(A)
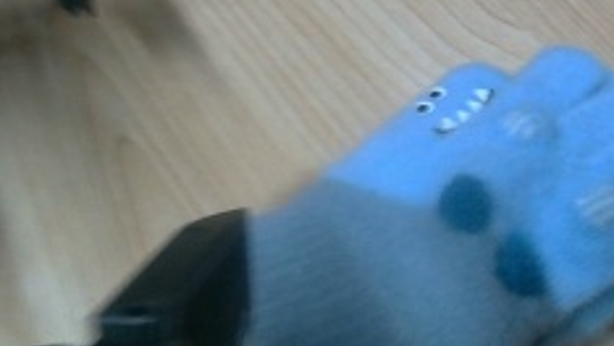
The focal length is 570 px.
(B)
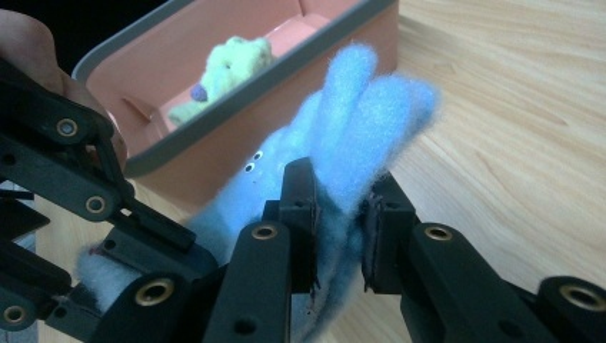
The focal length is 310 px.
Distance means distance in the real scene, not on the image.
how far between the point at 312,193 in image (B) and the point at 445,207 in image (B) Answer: I'd say 163 mm.
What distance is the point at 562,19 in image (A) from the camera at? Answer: Maybe 183 mm.
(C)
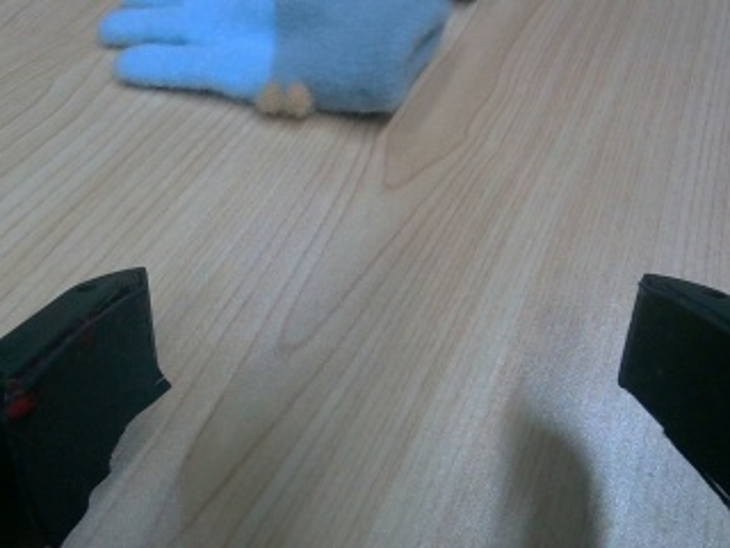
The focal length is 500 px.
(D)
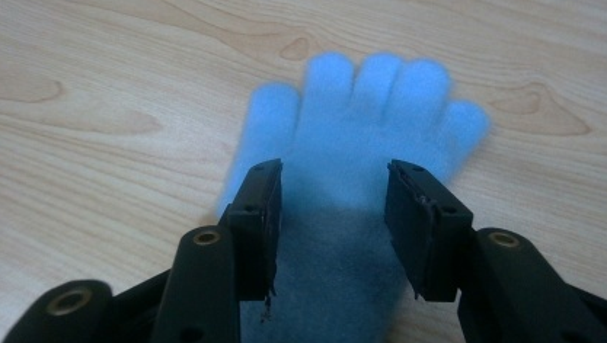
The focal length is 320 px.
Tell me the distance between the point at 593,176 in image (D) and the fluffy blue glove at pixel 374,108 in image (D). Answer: About 88 mm.
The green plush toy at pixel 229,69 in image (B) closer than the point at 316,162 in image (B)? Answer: no
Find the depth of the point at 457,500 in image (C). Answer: It's about 101 mm away.
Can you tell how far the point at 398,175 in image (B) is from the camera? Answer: I'd estimate 233 mm.
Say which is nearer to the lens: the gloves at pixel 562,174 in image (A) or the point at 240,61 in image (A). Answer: The gloves at pixel 562,174 in image (A) is closer.
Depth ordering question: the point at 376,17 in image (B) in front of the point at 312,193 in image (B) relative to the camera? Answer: no
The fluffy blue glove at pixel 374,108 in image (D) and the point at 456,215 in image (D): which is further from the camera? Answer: Probably the fluffy blue glove at pixel 374,108 in image (D).
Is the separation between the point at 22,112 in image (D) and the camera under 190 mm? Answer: yes
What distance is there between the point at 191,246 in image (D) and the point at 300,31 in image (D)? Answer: Best guess: 119 mm.
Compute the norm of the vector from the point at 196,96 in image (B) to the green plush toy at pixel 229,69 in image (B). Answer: Roughly 40 mm.
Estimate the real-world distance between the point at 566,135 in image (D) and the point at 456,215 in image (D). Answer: That's roughly 95 mm.
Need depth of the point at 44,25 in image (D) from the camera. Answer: Close to 155 mm.
